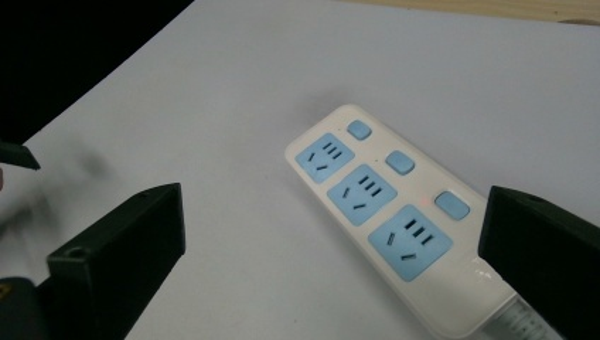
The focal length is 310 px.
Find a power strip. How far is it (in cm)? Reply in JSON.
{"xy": [409, 213], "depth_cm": 17.8}
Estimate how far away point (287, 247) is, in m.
0.225
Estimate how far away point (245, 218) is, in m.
0.253
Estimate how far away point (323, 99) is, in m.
0.296
